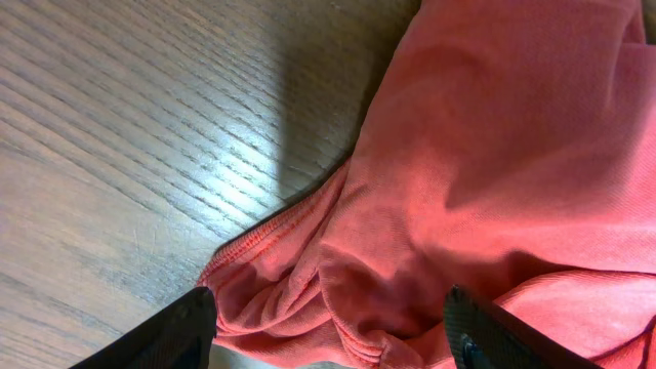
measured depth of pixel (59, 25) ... 4.6 in
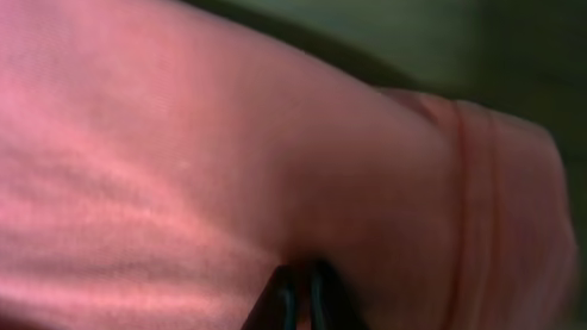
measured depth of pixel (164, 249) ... 4.1 in
